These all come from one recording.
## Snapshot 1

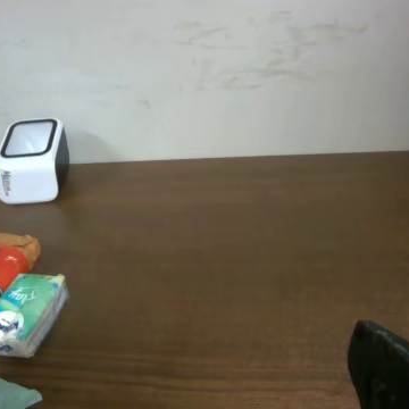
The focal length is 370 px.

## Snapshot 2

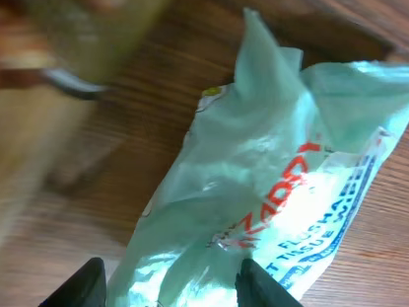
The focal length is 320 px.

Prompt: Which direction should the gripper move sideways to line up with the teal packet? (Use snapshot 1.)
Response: left

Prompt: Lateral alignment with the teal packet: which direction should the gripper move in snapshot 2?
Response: right

